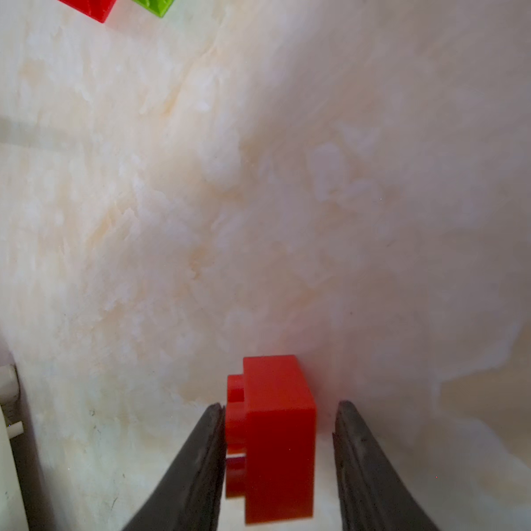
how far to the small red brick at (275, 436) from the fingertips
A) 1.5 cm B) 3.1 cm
A)
